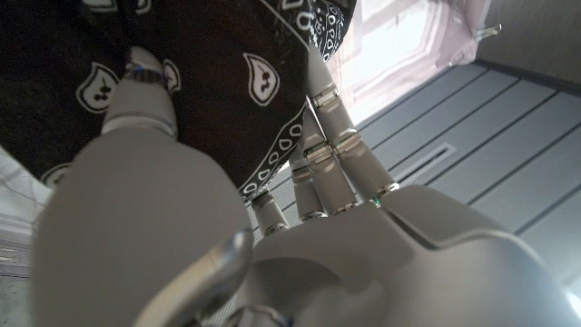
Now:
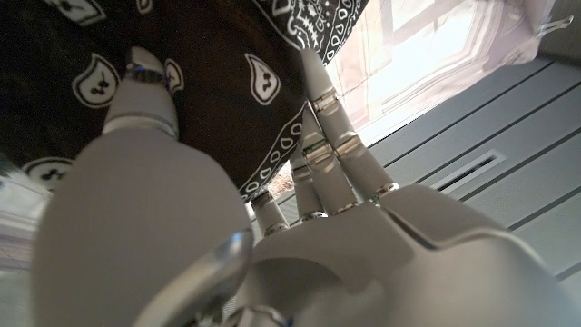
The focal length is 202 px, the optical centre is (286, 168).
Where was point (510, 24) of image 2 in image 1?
[455, 27]
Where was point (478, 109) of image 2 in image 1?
[434, 108]
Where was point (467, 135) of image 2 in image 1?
[426, 131]
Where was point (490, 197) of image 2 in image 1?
[445, 183]
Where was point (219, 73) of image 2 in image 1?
moved
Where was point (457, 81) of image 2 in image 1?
[415, 74]
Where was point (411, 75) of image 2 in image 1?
[378, 66]
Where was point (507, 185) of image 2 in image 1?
[458, 173]
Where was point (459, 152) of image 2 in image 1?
[419, 145]
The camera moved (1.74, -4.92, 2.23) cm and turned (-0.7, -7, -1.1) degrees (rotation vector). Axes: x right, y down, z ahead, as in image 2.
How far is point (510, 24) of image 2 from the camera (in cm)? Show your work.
Match in image 1: (455, 27)
Lens distortion: small, but non-square pixels can throw off triangulation
Depth: about 46.2 cm
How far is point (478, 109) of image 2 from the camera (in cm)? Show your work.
Match in image 1: (434, 108)
Lens distortion: small
Without the rotation = (434, 108) rotated by (0.7, 7, 1.1) degrees = (478, 102)
Disparity in y = 102 - 109 = -7 px, too small to triangulate
Depth: about 133.5 cm
